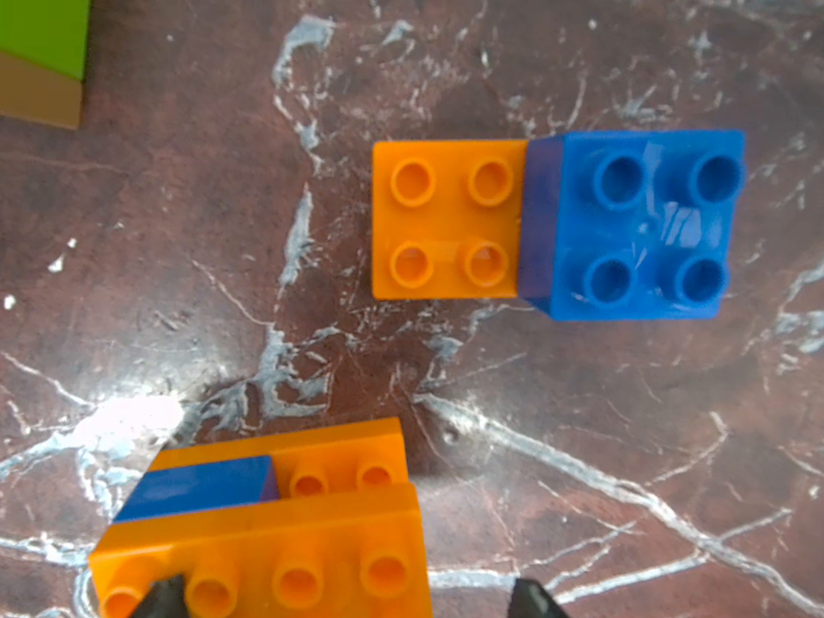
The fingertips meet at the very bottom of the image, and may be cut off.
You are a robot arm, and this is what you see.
### how much further does the gripper need to advance to be level with the orange brick at pixel (443,185)
Give it in centimeters.
I'd say 4.5 cm.

### Give the fingertip-relative position of the blue brick at pixel (627,209), gripper frame. Give it in centimeters.
Travel 5.0 cm to the right, 6.4 cm up and 2.6 cm forward.

### Which way and how far, horizontally and vertically, to line the fingers up with the orange brick at pixel (443,185), in centimeters?
Move 2.0 cm to the right and 6.4 cm up to align with the orange brick at pixel (443,185).

